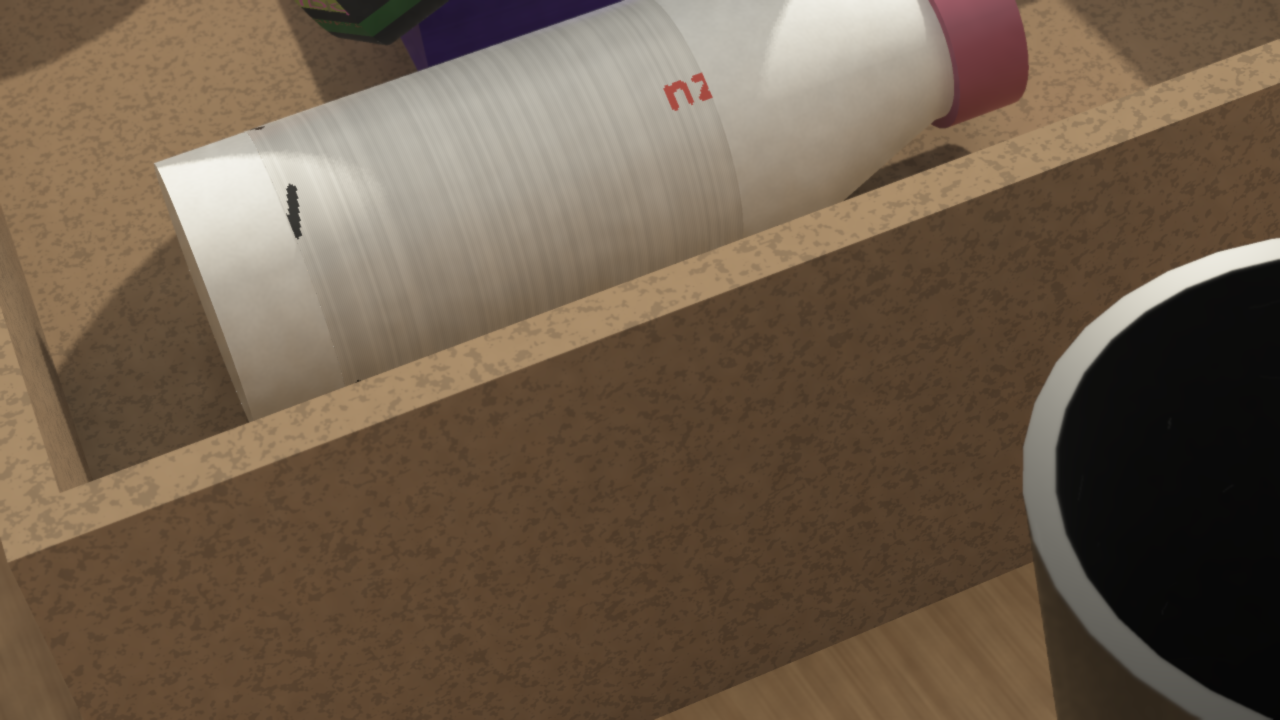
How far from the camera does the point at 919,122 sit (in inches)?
14.69

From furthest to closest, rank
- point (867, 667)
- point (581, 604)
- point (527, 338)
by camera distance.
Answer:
point (867, 667)
point (581, 604)
point (527, 338)

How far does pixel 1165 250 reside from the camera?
0.983 feet

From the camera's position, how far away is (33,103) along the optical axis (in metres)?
0.440

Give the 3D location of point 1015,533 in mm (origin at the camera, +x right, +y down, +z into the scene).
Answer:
(55, 25, 326)

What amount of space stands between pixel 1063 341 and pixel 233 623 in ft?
0.382

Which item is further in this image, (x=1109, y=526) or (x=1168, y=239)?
(x=1168, y=239)

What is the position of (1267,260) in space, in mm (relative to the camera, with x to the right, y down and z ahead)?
(64, -10, 228)

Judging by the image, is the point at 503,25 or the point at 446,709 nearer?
the point at 446,709

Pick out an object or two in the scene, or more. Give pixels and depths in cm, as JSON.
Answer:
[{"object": "bottle", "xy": [557, 171], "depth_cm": 34.5}]

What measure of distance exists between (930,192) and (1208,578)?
0.060 meters

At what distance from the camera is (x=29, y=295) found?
0.391m

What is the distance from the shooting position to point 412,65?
434 mm

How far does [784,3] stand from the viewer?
35.9 centimetres

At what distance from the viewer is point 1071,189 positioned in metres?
0.285

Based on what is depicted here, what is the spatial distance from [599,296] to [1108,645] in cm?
9.6

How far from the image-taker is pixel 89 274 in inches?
15.77

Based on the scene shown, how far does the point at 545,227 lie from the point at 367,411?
0.287 feet
